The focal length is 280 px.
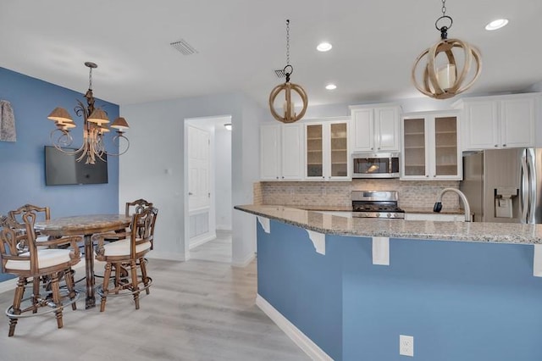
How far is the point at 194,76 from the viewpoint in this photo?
12.5 feet

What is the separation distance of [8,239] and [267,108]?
14.2 ft

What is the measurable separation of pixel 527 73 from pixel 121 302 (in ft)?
19.2

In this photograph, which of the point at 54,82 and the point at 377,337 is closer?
the point at 377,337

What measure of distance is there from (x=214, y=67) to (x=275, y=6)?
144 cm

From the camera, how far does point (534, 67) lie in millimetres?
3525

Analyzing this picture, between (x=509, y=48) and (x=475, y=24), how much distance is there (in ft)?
2.81

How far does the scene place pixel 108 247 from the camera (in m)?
3.05

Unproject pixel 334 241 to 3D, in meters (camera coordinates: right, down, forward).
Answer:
(0.43, 0.40, 1.87)

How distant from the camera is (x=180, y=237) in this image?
4.85 m

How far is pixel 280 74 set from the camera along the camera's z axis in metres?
3.74

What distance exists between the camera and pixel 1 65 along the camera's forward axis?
3.43m

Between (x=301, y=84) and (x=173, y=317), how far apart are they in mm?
3420

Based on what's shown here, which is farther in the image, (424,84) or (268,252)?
(268,252)

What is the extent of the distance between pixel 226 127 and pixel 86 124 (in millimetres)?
3824

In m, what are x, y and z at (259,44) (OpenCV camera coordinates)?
(-0.12, -1.42, 2.93)

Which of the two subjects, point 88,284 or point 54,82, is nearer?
point 88,284

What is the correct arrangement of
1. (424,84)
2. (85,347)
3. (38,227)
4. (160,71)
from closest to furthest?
(424,84) → (85,347) → (38,227) → (160,71)

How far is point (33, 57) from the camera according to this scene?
10.5 ft

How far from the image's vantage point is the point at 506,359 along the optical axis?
61.3 inches

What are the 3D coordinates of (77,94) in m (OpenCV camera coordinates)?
(-3.11, -1.38, 4.50)

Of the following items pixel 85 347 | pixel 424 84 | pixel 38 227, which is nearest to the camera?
pixel 424 84

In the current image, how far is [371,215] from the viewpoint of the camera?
14.7ft
